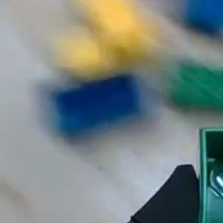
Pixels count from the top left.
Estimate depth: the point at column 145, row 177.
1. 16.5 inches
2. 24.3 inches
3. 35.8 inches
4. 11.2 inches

4.

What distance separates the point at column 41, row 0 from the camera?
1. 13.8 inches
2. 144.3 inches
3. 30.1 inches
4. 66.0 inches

1.

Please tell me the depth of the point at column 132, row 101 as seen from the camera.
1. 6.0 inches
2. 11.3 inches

2.

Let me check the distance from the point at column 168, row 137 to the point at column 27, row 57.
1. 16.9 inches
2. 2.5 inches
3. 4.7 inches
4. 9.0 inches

3.

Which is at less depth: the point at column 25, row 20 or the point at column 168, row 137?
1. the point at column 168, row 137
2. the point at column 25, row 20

1.

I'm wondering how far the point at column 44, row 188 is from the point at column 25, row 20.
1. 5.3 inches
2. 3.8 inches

1.

